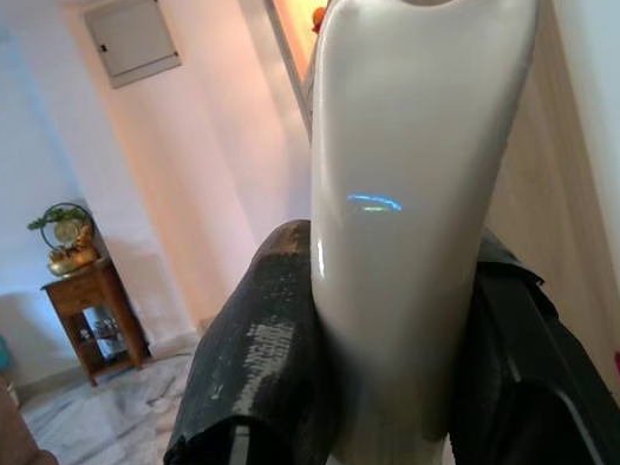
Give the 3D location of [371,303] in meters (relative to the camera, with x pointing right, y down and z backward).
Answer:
(0.008, 0.009, -0.060)

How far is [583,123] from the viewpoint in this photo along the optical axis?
3.470 feet

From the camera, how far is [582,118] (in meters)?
1.056

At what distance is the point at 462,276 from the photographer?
58mm

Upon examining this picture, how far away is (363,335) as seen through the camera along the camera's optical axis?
0.203 ft

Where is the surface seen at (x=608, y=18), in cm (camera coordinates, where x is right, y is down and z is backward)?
(56.9, -40.8, -91.5)

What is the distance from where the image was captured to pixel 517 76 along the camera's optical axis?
0.062 metres

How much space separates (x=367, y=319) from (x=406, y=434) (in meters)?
0.020

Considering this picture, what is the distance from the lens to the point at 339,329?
6.3cm

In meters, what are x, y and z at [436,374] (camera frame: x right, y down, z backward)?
(0.017, 0.019, -0.064)

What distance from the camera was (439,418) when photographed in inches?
2.69

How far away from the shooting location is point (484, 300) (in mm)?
61

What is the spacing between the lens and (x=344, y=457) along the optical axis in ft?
0.233
